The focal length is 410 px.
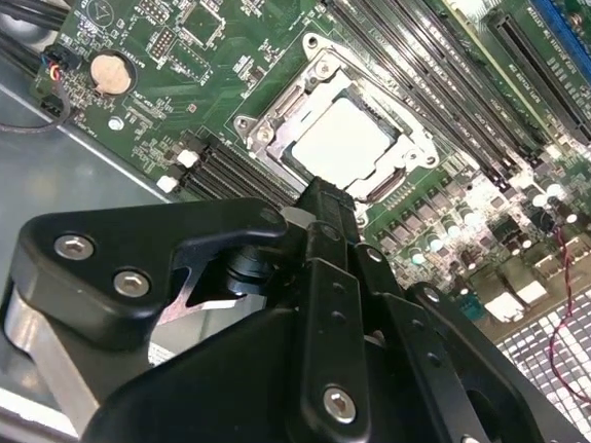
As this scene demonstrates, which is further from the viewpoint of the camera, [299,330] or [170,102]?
[170,102]

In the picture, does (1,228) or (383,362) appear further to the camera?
(1,228)

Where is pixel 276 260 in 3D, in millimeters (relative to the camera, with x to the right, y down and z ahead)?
(-5, 11, 113)

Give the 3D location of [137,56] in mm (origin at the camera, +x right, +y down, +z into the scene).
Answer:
(-82, -86, 211)

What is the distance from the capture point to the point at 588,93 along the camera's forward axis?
0.22 meters

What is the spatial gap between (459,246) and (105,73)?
0.779 feet

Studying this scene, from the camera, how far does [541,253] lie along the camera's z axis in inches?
10.37

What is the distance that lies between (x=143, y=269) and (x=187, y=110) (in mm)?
169

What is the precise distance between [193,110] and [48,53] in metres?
0.07

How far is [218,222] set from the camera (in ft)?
0.33

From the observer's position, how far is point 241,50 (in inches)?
8.24

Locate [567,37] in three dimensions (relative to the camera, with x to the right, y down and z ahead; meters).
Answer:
(0.134, -0.090, 0.197)

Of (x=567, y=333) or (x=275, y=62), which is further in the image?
(x=567, y=333)

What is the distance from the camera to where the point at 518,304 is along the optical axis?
0.857 ft

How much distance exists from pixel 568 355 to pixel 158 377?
0.823 feet

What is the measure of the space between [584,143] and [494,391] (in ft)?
0.64

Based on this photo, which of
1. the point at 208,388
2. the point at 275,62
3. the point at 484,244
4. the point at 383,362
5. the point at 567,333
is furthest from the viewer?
the point at 484,244

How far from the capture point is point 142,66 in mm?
213

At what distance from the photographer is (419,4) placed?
19.5cm

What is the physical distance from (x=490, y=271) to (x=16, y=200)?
27.9 cm

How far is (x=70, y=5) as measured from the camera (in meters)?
0.21

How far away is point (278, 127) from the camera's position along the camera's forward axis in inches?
8.89

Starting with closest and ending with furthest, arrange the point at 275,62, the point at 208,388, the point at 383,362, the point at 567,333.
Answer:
1. the point at 208,388
2. the point at 383,362
3. the point at 275,62
4. the point at 567,333
